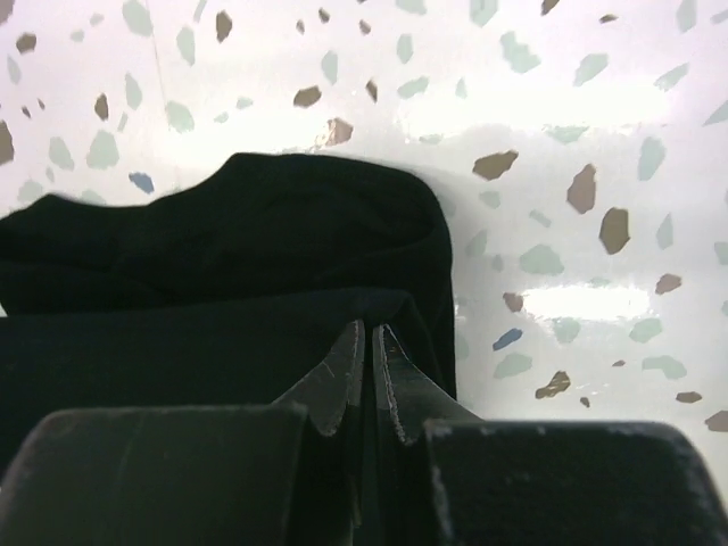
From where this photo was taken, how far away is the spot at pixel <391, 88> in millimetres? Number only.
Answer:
200
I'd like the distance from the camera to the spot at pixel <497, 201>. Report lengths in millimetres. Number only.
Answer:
204
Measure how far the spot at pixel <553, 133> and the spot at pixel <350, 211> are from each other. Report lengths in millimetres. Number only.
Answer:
96
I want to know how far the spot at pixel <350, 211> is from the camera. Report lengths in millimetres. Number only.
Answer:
214
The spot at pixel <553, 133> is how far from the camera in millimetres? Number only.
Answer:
191
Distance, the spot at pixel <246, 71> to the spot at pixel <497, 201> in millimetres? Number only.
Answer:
134
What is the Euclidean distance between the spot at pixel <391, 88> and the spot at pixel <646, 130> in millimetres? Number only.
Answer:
109
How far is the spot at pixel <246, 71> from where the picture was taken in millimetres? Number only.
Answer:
212
